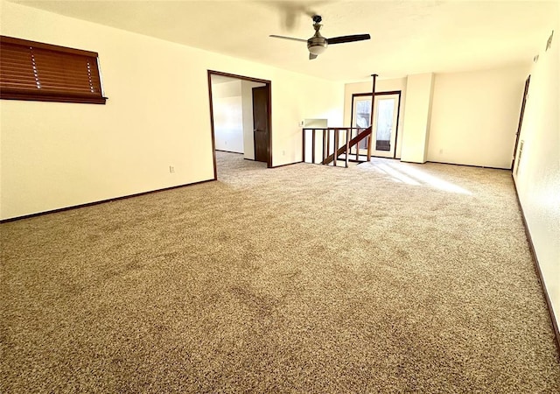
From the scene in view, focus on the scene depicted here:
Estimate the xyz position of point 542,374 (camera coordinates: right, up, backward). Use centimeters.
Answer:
(119, -80, -119)

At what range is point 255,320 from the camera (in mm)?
1549

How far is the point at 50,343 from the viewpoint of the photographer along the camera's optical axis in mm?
1399

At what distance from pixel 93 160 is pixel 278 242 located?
2.98 meters

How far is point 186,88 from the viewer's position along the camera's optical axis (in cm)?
454

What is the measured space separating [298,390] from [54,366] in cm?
116

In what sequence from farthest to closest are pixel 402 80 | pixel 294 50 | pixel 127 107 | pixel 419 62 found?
pixel 402 80, pixel 419 62, pixel 294 50, pixel 127 107

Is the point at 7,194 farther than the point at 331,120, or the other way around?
the point at 331,120

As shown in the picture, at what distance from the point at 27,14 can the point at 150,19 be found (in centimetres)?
128

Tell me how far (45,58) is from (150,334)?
3.66 meters

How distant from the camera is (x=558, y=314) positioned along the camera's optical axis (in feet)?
4.70

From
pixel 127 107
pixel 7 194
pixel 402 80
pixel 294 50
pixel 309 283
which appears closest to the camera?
pixel 309 283

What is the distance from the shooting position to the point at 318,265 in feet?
6.96

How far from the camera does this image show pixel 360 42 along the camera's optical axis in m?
4.08

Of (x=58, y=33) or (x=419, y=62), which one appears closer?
(x=58, y=33)

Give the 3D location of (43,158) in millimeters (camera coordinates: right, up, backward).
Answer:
(-2930, 471, -3275)

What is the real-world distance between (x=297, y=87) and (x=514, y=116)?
5073 millimetres

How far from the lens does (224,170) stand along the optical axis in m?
6.42

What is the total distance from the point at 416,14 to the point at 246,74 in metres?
3.32

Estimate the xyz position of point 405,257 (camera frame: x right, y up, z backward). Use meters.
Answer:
(1.06, -0.52, -2.24)

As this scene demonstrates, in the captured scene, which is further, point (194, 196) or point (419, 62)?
point (419, 62)

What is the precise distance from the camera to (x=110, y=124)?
3.77m

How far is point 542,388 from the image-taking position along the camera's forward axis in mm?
1129
